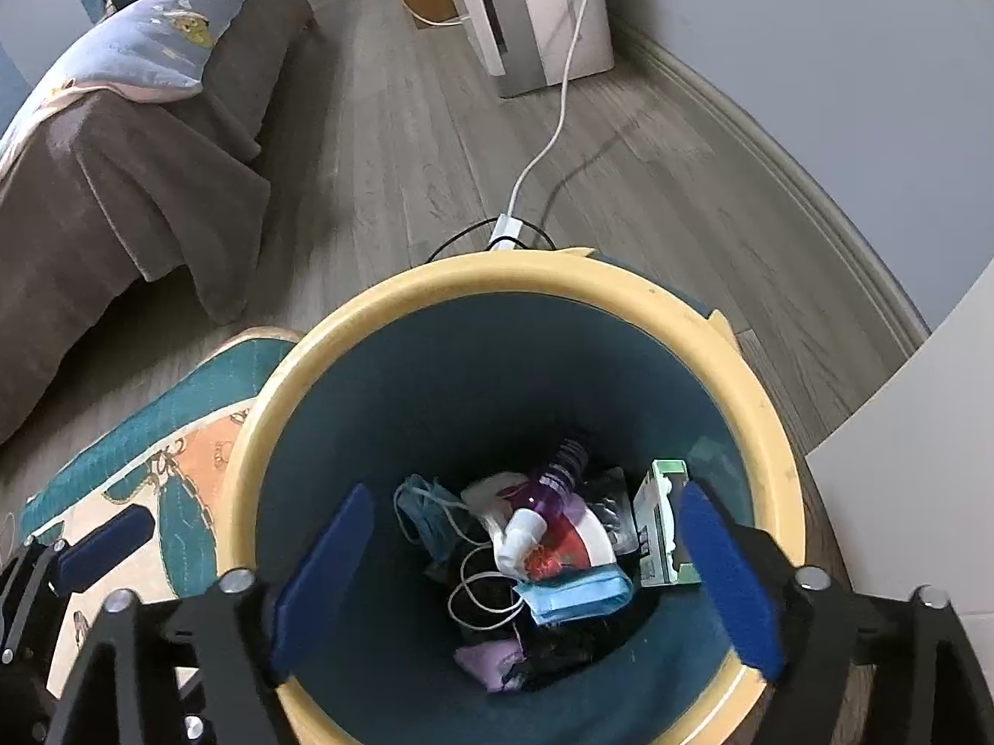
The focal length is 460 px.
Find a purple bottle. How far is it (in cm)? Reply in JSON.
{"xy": [540, 499], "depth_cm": 29.8}
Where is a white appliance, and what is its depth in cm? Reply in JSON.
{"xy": [524, 31], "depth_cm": 64.5}
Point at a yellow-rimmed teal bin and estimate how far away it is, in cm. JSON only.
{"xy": [453, 370], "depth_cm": 26.5}
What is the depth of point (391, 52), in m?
1.038
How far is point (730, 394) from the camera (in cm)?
17.0
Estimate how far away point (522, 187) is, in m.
0.630
